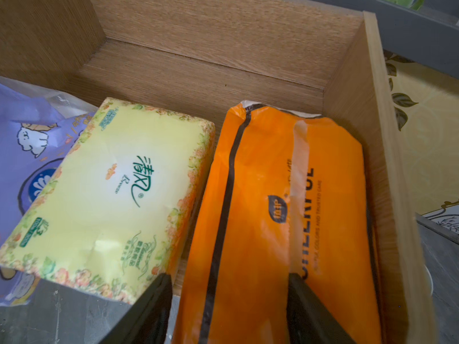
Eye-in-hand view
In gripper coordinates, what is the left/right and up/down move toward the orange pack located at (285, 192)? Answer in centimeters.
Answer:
It's 3.2 centimeters right and 3.1 centimeters up in the gripper's frame.
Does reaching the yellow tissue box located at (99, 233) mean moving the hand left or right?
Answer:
Left.
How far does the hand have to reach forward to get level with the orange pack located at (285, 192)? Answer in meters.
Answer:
Something like 0.028 meters.
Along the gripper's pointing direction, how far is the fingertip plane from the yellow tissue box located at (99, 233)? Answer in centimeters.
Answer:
Roughly 1.8 centimeters ahead of the tips.
